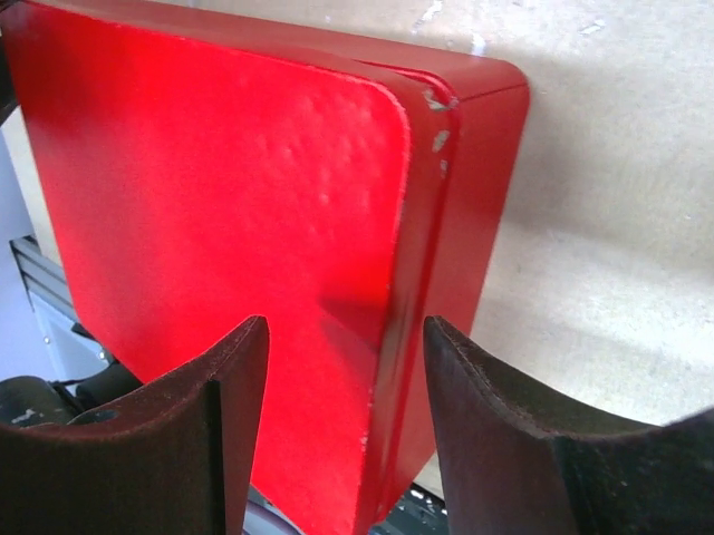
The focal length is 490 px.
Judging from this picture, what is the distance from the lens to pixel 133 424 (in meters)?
0.068

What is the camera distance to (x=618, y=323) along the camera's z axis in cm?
17.4

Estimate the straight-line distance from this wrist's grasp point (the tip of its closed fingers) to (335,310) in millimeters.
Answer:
6

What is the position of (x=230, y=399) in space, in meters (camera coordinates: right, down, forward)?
(-0.026, 0.027, 0.098)

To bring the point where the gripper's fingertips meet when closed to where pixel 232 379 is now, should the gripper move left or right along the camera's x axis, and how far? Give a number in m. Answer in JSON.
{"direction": "left", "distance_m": 0.022}

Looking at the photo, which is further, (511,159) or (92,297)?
(92,297)

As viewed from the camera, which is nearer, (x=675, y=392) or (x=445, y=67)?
(x=445, y=67)

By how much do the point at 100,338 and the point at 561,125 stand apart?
0.944 ft

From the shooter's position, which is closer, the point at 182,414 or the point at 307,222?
the point at 182,414

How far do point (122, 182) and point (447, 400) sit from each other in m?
0.171

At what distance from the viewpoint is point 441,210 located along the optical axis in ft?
0.444

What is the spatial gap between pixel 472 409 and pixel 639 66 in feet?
0.389

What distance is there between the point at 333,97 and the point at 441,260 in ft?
0.191

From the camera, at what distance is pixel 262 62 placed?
13.1 centimetres

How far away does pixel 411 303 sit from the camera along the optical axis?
0.144 metres

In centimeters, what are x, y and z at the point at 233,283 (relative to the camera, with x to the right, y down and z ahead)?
(-4.6, 0.6, 18.1)

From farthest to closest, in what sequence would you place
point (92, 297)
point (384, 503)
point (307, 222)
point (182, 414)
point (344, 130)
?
point (92, 297), point (384, 503), point (307, 222), point (344, 130), point (182, 414)

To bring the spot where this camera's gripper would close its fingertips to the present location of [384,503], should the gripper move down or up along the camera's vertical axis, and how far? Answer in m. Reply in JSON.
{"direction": "down", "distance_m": 0.078}

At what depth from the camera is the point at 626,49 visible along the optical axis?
0.471 ft

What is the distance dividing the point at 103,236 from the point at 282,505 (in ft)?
0.518

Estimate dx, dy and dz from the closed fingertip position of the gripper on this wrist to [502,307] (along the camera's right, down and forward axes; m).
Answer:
(0.064, -0.001, 0.052)

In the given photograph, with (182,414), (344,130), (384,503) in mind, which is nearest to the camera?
(182,414)

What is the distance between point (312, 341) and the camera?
6.33 inches

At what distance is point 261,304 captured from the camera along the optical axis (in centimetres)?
17.4

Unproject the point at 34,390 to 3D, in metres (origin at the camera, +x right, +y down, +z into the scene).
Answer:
(-0.231, 0.088, 0.339)

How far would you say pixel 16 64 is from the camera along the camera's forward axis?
0.771 ft

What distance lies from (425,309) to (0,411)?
323 millimetres
